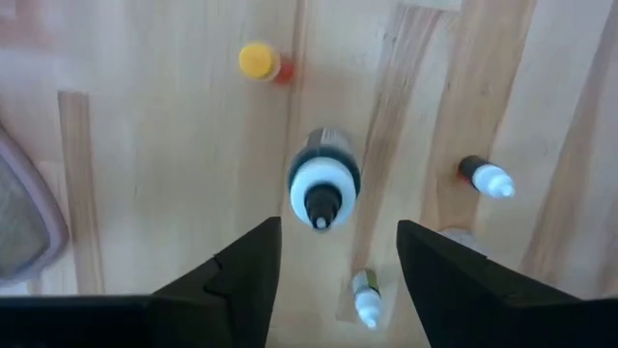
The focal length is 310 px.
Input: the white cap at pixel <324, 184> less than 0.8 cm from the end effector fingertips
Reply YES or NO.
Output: NO
